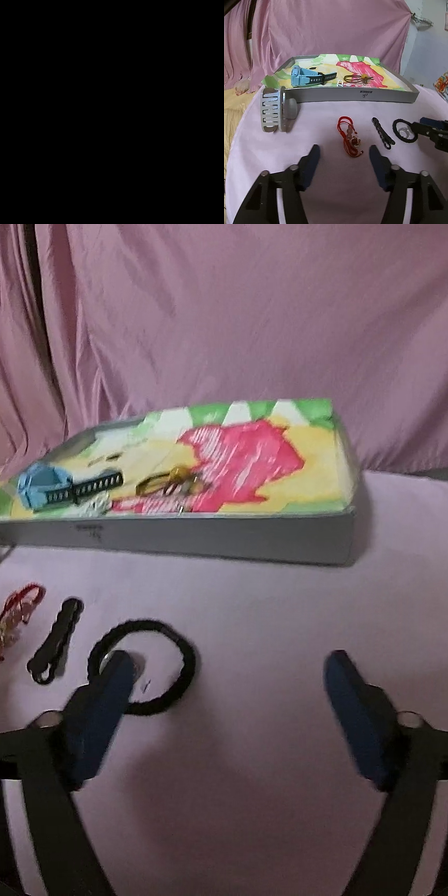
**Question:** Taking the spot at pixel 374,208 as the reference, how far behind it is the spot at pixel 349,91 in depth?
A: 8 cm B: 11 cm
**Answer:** B

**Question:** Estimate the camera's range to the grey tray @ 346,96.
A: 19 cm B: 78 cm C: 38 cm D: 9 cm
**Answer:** A

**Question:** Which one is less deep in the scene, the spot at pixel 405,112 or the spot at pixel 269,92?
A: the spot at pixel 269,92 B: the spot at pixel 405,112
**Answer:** A

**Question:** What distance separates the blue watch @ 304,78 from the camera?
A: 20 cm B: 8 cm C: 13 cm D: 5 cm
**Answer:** A

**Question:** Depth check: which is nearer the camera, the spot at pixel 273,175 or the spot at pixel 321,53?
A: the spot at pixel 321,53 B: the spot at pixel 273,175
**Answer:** B

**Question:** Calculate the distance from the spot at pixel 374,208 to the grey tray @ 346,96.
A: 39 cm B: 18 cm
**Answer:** B

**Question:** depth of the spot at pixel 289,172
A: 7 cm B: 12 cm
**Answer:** A

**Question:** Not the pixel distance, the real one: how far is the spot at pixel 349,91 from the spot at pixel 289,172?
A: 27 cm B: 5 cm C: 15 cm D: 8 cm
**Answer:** C

